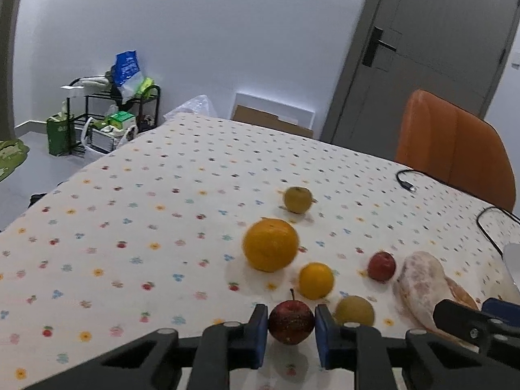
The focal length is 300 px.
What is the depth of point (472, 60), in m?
1.276
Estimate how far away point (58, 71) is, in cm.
142.9
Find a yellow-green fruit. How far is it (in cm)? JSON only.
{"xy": [354, 311], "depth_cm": 18.1}
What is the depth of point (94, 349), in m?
0.131
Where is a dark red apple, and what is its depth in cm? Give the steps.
Location: (291, 321)
Endpoints: (275, 306), (306, 337)
Span in pixels = sqrt((306 - 275)^2 + (337 - 306)^2) = 44 px
Actual span ≈ 2.2 cm
Distance from the camera = focal length * actual span / span in pixels = 300 * 2.2 / 44 = 15.0 cm
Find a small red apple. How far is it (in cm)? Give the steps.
Location: (382, 266)
Endpoints: (376, 281), (387, 252)
Span in pixels = sqrt((387 - 376)^2 + (281 - 252)^2) = 31 px
Actual span ≈ 2.5 cm
Distance from the camera = focal length * actual span / span in pixels = 300 * 2.5 / 31 = 24.2 cm
